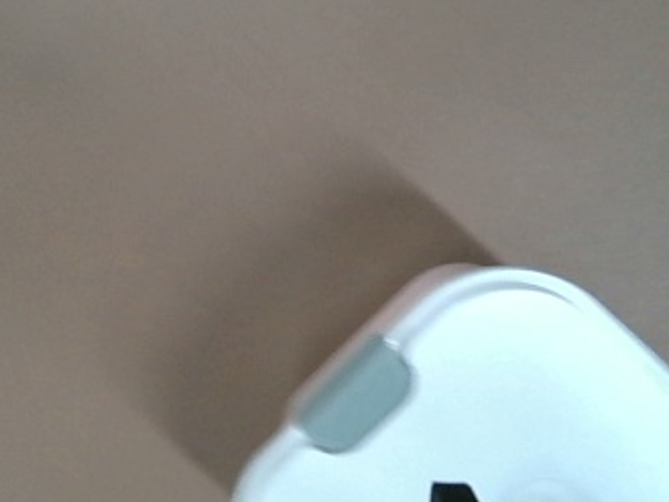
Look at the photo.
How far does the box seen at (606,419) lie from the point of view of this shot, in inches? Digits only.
16.4
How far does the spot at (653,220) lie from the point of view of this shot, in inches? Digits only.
21.9
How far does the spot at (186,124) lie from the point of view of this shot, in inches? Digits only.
20.9
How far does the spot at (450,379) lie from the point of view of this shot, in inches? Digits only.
16.0
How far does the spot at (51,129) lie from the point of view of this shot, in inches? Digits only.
20.7
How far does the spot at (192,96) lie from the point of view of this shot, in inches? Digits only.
20.7
